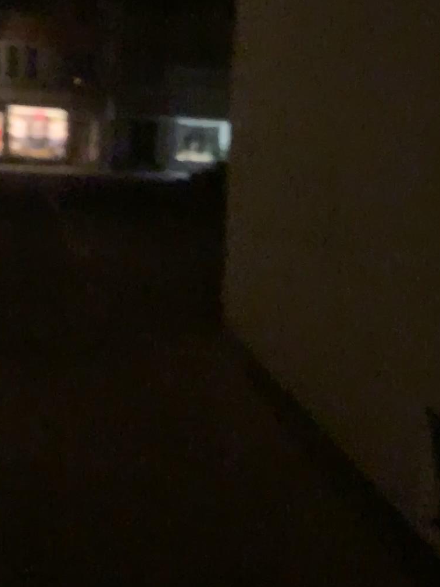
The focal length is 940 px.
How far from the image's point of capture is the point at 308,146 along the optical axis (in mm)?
4247

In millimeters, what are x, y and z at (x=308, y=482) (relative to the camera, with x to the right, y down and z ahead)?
(355, 758, 3778)

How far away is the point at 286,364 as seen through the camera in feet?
15.0

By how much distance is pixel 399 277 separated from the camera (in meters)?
3.21

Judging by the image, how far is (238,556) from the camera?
316cm

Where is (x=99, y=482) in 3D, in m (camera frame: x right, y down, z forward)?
(-0.47, 0.74, 3.76)

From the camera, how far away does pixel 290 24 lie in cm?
452

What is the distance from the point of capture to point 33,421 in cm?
444

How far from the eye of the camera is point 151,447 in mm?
4128

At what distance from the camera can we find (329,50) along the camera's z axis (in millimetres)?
3944

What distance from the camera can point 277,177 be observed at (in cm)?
478

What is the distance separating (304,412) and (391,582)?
142cm

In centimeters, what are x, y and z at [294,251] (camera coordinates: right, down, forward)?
(36, -20, 444)
